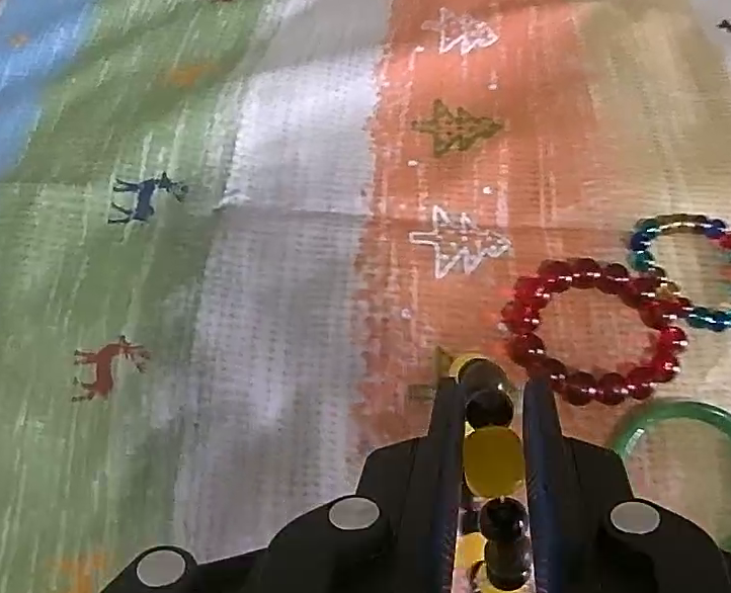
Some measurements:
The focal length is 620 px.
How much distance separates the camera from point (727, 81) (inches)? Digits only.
12
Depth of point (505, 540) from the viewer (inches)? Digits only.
4
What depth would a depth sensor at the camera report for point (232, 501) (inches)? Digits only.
8
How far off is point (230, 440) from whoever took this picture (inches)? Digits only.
9
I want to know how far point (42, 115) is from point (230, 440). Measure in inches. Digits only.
8
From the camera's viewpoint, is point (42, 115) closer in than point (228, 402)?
no
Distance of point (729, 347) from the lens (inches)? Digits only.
9
